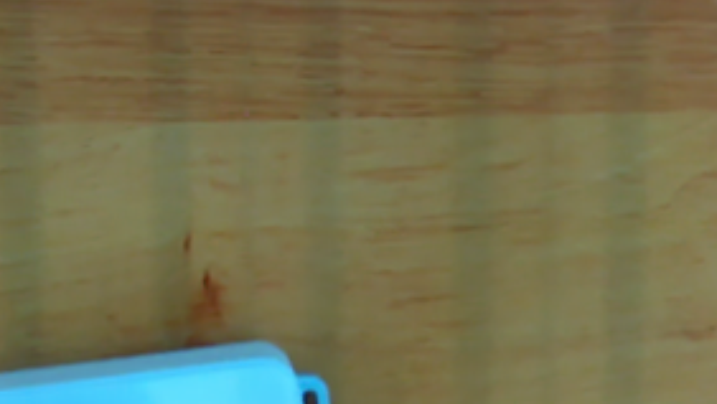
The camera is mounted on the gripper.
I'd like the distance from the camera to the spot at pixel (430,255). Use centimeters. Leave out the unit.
30.6
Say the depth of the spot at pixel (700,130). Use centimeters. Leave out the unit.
31.6
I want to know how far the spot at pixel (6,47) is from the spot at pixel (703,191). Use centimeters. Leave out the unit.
18.4
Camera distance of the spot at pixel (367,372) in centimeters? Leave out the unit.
30.5
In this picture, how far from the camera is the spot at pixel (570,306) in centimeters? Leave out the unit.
31.3
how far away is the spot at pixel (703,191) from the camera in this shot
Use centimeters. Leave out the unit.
31.7
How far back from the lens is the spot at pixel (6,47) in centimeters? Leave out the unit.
28.2
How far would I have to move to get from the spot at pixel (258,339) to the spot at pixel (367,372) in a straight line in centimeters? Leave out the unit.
3.0
